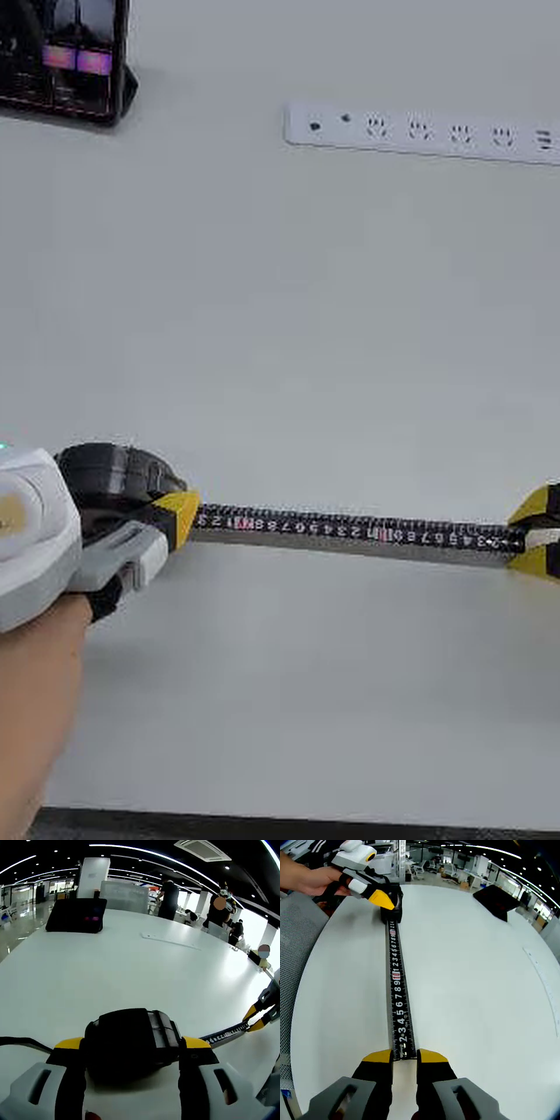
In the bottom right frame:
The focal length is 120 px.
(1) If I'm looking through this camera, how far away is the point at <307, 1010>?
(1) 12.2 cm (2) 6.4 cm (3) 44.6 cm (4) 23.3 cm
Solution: (1)
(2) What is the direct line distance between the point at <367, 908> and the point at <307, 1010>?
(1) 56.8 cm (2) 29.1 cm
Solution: (2)
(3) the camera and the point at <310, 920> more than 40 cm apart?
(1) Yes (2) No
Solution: (2)
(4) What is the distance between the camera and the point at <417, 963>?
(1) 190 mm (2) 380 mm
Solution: (1)
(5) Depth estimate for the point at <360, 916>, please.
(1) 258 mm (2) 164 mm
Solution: (1)
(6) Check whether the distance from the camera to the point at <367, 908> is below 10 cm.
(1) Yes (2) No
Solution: (2)
